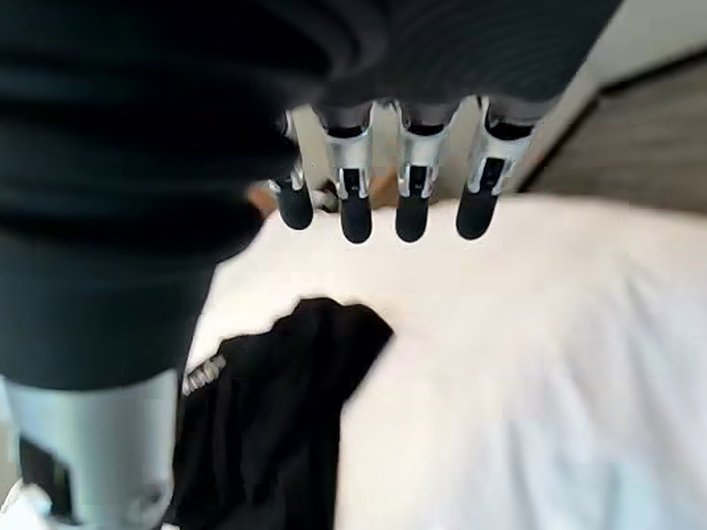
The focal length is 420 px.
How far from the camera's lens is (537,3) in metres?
0.064

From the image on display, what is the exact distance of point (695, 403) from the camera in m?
0.210

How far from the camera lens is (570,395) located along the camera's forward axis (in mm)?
244

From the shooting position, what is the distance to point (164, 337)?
6.4cm

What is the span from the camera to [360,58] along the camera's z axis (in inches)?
2.63

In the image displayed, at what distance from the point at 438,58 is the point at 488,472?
23.3cm

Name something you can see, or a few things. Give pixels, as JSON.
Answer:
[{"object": "black garment", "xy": [263, 444]}]

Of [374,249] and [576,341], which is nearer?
[576,341]

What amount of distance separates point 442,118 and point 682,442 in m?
0.202

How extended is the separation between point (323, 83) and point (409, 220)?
4.85 inches

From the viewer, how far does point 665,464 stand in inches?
7.74

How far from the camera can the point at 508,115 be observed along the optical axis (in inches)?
4.43

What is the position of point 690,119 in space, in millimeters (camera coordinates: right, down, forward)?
(928, -398, 1173)

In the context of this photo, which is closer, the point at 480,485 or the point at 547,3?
the point at 547,3

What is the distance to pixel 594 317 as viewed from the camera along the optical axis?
0.275 meters

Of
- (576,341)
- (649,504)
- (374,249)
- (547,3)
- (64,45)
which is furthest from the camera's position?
(374,249)

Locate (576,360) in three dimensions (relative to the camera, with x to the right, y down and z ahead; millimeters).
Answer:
(140, 60, 258)

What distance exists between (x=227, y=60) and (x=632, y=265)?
1.039 ft
